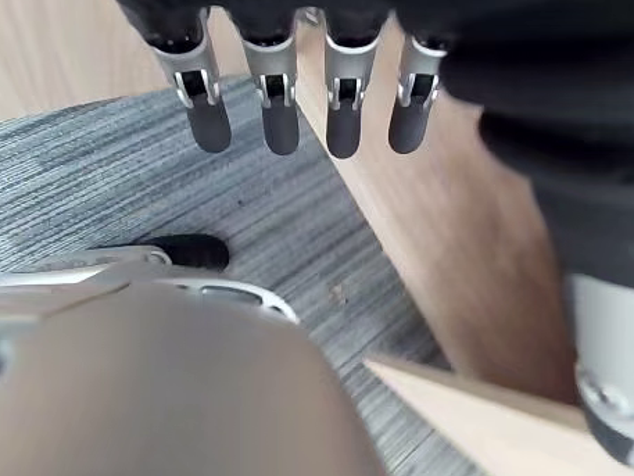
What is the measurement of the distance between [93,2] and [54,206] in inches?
11.82

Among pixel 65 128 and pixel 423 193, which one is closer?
pixel 65 128

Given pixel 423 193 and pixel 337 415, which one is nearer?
pixel 337 415

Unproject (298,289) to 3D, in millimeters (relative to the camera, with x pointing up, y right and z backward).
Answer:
(-78, -26, -646)

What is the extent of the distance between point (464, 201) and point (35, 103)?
60.4 centimetres

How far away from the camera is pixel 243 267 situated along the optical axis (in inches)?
24.45

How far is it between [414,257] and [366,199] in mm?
117

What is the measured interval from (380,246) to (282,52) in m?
0.587

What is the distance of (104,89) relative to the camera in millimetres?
502

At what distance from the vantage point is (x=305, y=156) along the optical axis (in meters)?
0.672

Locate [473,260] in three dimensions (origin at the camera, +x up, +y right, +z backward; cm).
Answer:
(-3.6, 25.8, -68.2)

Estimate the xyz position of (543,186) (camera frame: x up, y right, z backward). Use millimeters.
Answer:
(6, 28, -51)

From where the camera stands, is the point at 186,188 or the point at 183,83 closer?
the point at 183,83

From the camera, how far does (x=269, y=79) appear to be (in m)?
0.140

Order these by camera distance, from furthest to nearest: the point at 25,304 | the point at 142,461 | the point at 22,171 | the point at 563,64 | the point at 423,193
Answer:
the point at 423,193 → the point at 22,171 → the point at 25,304 → the point at 142,461 → the point at 563,64

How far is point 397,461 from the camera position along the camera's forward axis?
2.186 feet

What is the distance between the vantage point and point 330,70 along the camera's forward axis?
0.142 m

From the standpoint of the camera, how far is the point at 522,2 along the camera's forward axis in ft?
0.140

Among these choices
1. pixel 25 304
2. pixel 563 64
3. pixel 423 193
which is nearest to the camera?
pixel 563 64

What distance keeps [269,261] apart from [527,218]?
1.501 feet

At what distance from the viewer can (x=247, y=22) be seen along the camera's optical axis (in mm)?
105

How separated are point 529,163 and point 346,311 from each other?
0.629 metres

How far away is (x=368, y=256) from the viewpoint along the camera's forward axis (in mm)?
690
